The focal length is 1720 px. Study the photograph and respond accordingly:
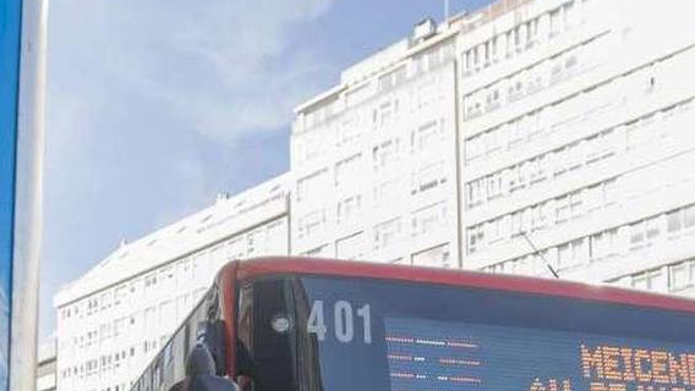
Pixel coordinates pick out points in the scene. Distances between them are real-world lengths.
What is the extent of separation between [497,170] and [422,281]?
68675mm

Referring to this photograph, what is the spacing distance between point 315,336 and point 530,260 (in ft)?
216

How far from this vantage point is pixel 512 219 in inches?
2856

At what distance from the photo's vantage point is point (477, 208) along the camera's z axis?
7390 cm

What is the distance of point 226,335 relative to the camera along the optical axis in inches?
201

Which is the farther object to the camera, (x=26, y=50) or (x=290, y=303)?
(x=290, y=303)

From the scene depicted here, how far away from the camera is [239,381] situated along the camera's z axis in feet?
16.4

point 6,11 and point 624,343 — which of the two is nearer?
point 6,11

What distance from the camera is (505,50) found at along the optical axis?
74.1 meters

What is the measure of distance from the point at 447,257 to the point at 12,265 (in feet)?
243

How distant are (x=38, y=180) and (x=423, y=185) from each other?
75.2 metres

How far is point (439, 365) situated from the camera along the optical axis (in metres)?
5.09

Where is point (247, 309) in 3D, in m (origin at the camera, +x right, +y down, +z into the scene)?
(-0.30, 0.34, 5.13)

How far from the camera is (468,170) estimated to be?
246 ft

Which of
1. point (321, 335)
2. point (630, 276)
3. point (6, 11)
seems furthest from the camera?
point (630, 276)

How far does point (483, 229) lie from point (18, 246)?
237 ft

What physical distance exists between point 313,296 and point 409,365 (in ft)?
1.18

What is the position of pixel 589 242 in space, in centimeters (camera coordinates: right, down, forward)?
(984, 192, 6961)

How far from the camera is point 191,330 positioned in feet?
18.4

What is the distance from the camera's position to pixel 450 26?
78014 mm

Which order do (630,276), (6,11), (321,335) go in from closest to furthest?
(6,11), (321,335), (630,276)

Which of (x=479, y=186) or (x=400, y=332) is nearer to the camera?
(x=400, y=332)

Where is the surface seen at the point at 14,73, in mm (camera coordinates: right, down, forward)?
(-345, -126, 1791)
